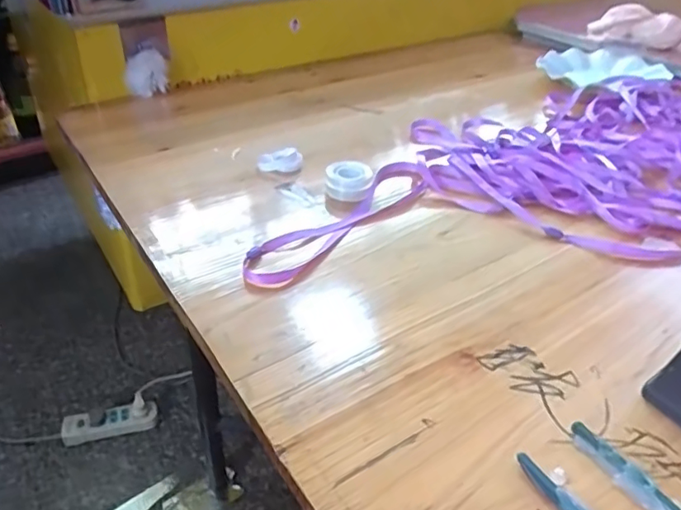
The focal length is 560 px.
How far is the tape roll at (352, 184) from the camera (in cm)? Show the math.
Opposite edges: (325, 181), (372, 181)
True size ≈ 5.0 cm
Size in the image = 372 − 325 = 47 px
Distance from the camera = focal length × true size / size in the image = 560 × 5.0 / 47 = 59.6 cm
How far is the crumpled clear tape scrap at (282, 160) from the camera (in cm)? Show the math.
Opposite edges: (257, 160), (303, 160)
True size ≈ 5.2 cm
Size in the image = 303 − 257 = 46 px
Distance from the camera = focal length × true size / size in the image = 560 × 5.2 / 46 = 63.3 cm
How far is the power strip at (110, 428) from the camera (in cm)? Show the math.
Opposite edges: (60, 433), (158, 413)
True size ≈ 20.7 cm
Size in the image = √((158 − 60)² + (433 − 413)²) = 100 px
Distance from the camera = focal length × true size / size in the image = 560 × 20.7 / 100 = 115.9 cm
